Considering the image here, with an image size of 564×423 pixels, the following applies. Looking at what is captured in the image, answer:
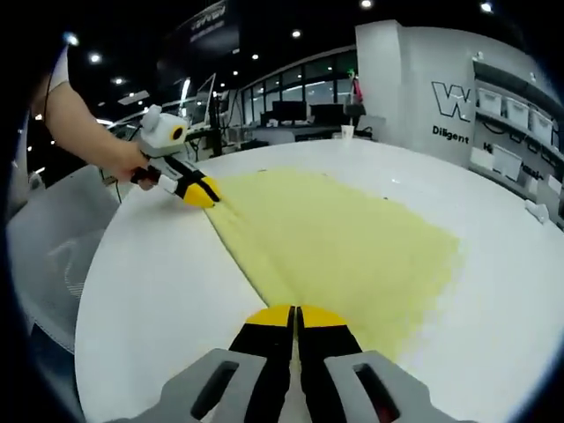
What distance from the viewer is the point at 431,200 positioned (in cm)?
26.5

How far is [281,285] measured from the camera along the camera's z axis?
139 millimetres

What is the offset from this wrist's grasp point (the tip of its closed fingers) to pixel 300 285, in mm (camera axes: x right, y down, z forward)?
(-5, -6, 10)

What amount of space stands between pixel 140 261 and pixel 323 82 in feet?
14.593

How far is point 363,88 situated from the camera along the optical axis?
2.020 metres

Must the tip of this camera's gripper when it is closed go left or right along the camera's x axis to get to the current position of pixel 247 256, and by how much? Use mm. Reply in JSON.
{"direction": "left", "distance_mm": 54}

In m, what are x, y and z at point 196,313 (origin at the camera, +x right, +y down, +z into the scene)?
(-0.072, 0.070, 0.115)

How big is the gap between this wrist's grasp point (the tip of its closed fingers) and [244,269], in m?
0.062

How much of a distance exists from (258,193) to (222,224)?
91 mm

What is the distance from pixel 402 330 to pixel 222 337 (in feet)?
0.398

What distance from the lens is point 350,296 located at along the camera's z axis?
124 millimetres

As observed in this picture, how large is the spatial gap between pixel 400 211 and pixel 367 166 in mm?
253

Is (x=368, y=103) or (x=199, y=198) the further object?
(x=368, y=103)

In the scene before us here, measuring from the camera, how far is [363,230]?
0.629 ft

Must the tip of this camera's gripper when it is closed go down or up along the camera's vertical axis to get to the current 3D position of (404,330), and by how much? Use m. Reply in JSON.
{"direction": "down", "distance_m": 0.019}

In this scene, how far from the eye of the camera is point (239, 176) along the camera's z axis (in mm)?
379

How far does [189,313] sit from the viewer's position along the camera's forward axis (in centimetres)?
11.4

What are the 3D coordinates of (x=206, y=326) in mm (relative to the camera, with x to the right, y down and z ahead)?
(-60, 74, 106)

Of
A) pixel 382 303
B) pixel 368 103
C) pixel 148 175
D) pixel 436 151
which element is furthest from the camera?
pixel 368 103

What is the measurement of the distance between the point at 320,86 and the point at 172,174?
14.300 feet

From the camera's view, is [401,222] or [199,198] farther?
[199,198]

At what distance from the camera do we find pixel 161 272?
0.148 metres

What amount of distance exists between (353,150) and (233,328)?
692 mm

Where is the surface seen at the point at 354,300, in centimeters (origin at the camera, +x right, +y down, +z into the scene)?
(4.5, 5.7, 12.1)

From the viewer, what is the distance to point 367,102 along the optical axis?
2.074 meters

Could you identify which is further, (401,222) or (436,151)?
(436,151)

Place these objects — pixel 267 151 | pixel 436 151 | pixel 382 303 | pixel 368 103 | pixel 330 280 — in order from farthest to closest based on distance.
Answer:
pixel 368 103
pixel 436 151
pixel 267 151
pixel 330 280
pixel 382 303
